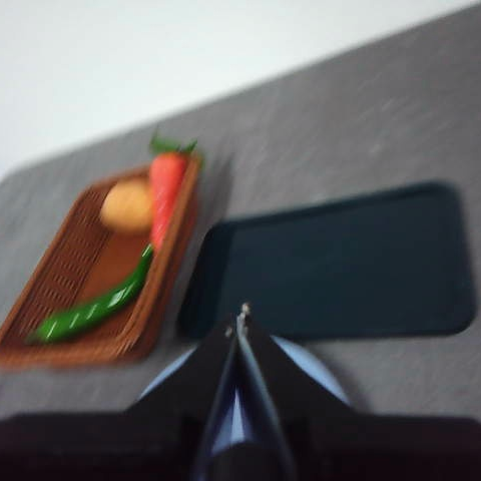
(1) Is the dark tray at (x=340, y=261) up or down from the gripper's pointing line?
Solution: down
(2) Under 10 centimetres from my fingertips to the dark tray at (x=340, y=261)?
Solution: no
